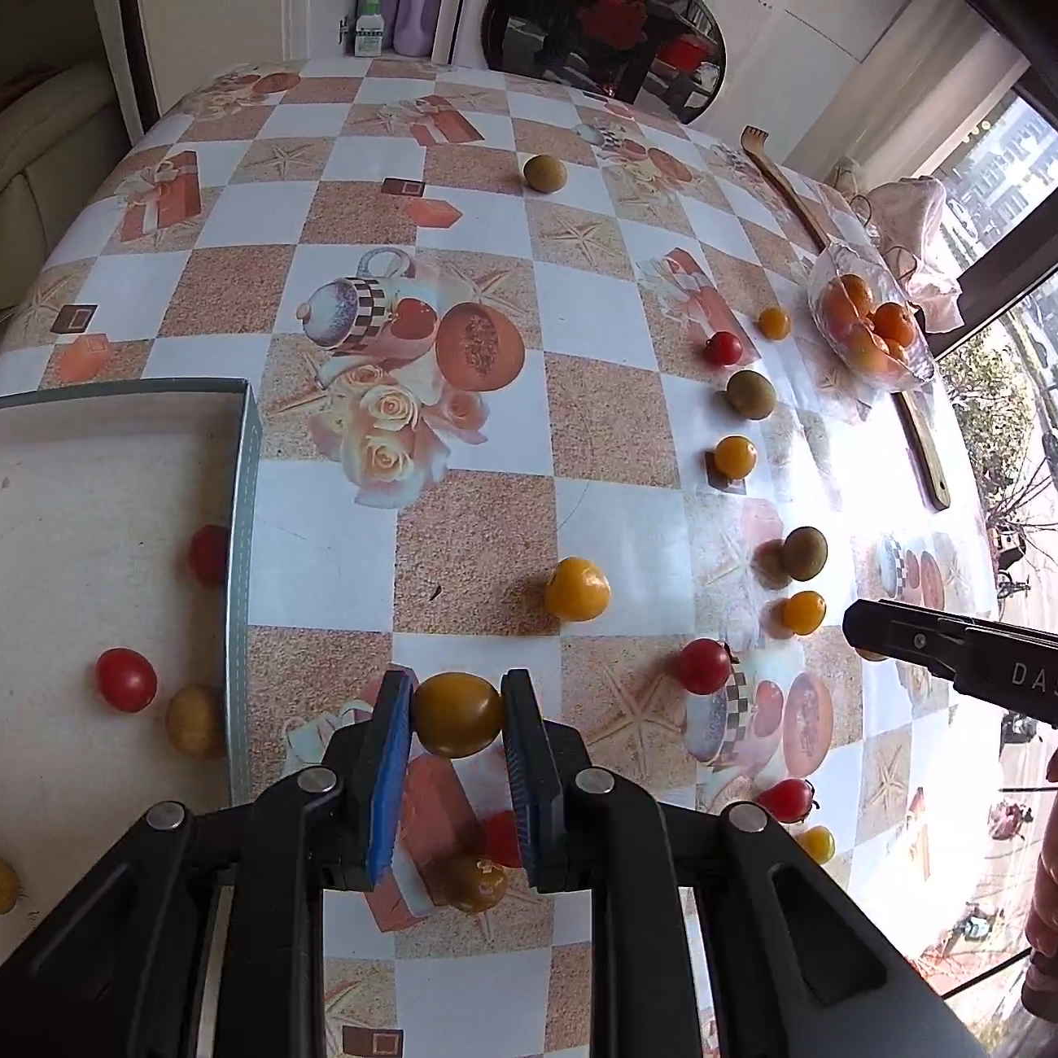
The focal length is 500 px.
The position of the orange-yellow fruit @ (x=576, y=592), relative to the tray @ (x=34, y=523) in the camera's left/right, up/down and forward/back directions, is 23 centimetres right, 3 centimetres down and 2 centimetres forward.
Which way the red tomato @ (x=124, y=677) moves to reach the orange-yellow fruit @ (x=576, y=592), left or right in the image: right.
